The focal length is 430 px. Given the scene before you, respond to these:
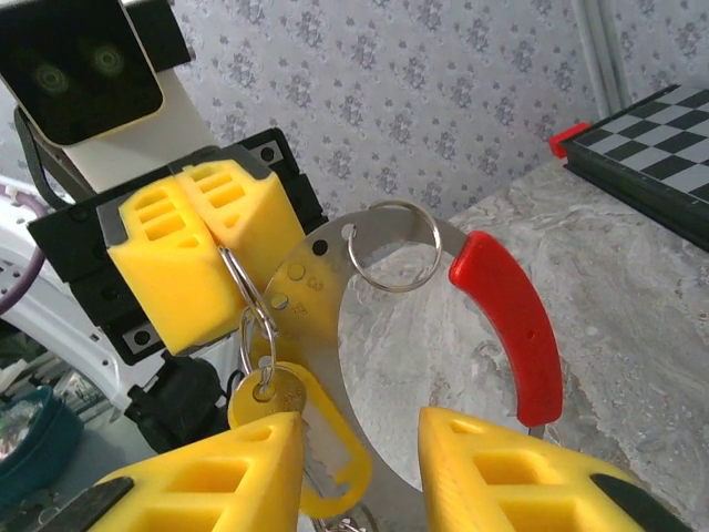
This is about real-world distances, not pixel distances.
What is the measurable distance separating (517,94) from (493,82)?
5.1 centimetres

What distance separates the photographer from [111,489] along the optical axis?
0.062 m

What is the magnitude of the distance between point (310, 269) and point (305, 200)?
0.086m

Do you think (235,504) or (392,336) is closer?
(235,504)

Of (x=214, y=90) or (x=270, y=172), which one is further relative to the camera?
(x=214, y=90)

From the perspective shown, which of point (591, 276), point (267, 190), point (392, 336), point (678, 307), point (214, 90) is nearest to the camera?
point (267, 190)

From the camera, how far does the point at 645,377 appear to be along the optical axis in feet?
1.130

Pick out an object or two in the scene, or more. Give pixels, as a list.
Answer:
- key (277, 400)
- keyring (504, 321)
- split ring (388, 244)

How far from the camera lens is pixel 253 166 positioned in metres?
0.135

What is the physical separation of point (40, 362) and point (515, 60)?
1341 mm

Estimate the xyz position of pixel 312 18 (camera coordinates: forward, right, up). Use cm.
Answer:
(62.7, -6.3, 36.3)

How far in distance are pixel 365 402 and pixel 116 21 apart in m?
0.419

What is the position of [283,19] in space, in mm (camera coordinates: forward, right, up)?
(620, -105, 357)

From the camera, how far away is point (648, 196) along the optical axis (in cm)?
47.6

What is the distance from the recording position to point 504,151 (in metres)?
0.761

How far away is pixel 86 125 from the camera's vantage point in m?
0.148

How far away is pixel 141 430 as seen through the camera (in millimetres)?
423

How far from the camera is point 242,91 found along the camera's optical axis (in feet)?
2.116
